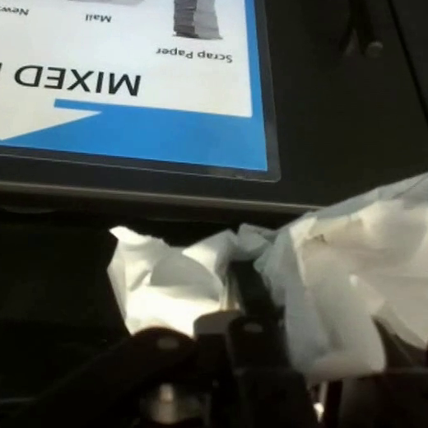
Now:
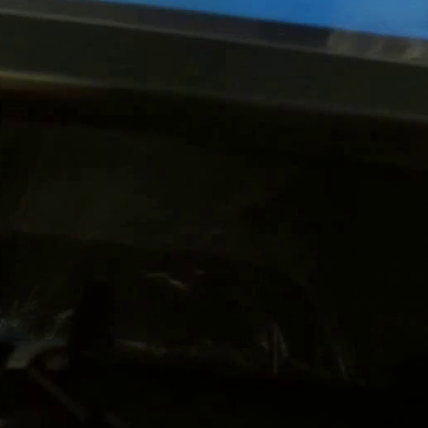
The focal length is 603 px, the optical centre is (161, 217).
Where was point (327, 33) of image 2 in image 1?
[123, 159]
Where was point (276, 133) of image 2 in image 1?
[100, 205]
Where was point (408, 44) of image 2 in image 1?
[158, 163]
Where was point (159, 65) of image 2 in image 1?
[42, 175]
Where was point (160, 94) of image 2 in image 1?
[43, 188]
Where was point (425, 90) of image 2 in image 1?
[165, 182]
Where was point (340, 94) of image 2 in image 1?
[126, 185]
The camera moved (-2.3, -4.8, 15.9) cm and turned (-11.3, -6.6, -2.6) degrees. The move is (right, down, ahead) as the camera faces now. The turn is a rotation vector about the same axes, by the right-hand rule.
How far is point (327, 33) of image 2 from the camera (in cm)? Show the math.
Same point in image 1: (123, 159)
Lens distortion: small
Corrected for the turn = (123, 159) rotated by (11.3, 6.6, 2.6) degrees = (198, 35)
Disparity in x = 198 − 327 = -129 px
Pixels from centre = 198 − 161 = 37 px
Depth = (focal length × move right − pixels from centre × move ahead) / disparity = (603 × (-2.3) − 37 × 15.9) / (-129) = (-1386.9 − 588.3) / (-129) = -1975.2 / (-129) = 15.3 cm
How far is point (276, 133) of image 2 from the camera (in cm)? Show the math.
Same point in image 1: (100, 205)
Lens distortion: small
Corrected for the turn = (100, 205) rotated by (11.3, 6.6, 2.6) degrees = (173, 83)
Disparity in x = 173 − 276 = -103 px
Pixels from centre = 173 − 161 = 12 px
Depth = (focal length × move right − pixels from centre × move ahead) / disparity = (603 × (-2.3) − 12 × 15.9) / (-103) = (-1386.9 − 190.8) / (-103) = -1577.7 / (-103) = 15.3 cm
